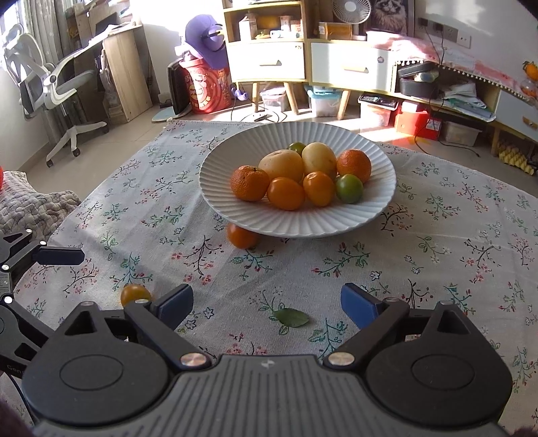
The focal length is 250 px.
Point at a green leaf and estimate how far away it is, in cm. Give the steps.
Pixel: (292, 318)
Edge pixels: (271, 313), (309, 322)
Apparent span = √((309 - 271)² + (322 - 313)²) = 39 px
Physical span ≈ 3.0 cm
Depth = focal length × physical span / apparent span = 250 × 3.0 / 39 = 19.2 cm
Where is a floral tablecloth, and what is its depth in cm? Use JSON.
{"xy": [437, 262], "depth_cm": 20.0}
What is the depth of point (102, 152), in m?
1.251
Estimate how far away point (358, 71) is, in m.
0.879
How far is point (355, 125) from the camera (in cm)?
107.2
